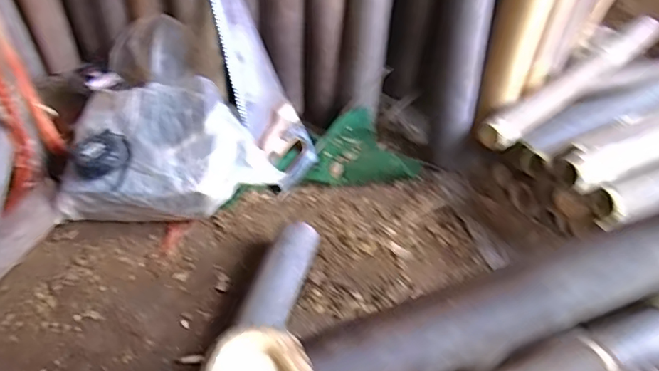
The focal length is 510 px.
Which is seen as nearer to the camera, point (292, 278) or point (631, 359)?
point (631, 359)

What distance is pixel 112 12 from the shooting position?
3.437 feet

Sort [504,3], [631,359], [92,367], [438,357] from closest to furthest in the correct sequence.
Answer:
[438,357], [631,359], [92,367], [504,3]

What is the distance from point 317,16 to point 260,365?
810 millimetres

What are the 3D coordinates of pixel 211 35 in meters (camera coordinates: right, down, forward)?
(-0.245, -0.309, 1.024)

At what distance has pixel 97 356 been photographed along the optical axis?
77.8cm

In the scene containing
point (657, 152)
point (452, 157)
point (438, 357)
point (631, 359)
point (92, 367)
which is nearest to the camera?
point (438, 357)

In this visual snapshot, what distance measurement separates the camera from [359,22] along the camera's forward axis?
100.9cm

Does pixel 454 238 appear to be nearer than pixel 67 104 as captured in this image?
Yes

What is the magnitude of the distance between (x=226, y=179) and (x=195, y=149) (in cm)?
7.9

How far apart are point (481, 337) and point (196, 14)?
33.08 inches

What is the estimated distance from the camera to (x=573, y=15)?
1.055 m

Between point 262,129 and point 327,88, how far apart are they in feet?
0.604

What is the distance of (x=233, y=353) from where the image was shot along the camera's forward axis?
1.129ft

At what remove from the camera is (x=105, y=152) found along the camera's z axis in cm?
83.3

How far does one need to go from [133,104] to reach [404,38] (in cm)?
60.1

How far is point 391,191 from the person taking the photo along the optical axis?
1.065 m

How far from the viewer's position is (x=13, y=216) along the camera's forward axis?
0.803 meters

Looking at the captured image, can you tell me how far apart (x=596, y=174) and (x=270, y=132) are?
0.553 meters

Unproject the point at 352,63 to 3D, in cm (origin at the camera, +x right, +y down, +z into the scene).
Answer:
(4.3, -24.8, 104.9)

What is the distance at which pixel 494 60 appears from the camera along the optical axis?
1.040 metres

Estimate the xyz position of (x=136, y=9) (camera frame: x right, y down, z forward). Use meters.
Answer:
(-0.410, -0.374, 1.040)

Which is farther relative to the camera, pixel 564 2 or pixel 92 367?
pixel 564 2
